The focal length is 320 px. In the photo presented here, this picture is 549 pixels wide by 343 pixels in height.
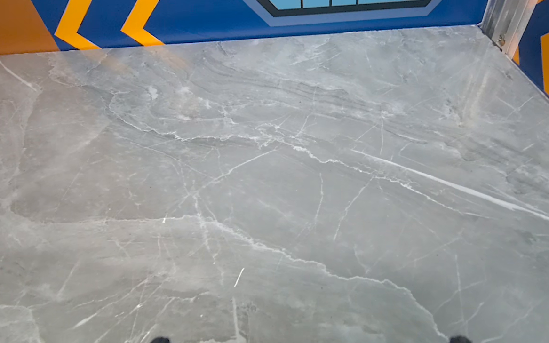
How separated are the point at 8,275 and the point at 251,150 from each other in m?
0.171

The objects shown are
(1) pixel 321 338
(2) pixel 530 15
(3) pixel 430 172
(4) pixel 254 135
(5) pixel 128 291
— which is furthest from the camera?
(2) pixel 530 15

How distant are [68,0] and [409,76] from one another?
411 millimetres

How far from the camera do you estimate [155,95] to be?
1.111ft

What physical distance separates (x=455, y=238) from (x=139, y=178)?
0.235 m

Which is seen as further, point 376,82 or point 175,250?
point 376,82

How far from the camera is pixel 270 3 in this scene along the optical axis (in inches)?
16.16

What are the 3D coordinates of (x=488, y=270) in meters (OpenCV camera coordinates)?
(0.130, 0.056, 0.176)

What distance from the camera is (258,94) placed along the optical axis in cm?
32.0

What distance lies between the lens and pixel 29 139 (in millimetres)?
313

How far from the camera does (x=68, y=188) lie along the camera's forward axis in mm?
265

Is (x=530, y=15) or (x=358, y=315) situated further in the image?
(x=530, y=15)

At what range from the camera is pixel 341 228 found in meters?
0.210

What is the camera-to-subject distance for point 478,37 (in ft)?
1.161

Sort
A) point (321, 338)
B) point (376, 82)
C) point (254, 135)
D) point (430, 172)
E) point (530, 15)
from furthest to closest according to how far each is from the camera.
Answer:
1. point (530, 15)
2. point (376, 82)
3. point (254, 135)
4. point (430, 172)
5. point (321, 338)

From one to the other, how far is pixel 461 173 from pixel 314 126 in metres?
0.126

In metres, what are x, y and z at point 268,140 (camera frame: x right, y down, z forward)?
(-0.003, -0.024, 0.274)

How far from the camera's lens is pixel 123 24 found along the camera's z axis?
0.436 m

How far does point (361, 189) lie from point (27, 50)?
0.472 metres

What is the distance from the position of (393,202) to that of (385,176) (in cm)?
2.3

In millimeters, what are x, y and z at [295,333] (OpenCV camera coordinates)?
(12, 82, 171)

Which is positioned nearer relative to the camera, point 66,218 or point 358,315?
point 358,315

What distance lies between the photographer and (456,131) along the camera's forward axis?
0.257 meters
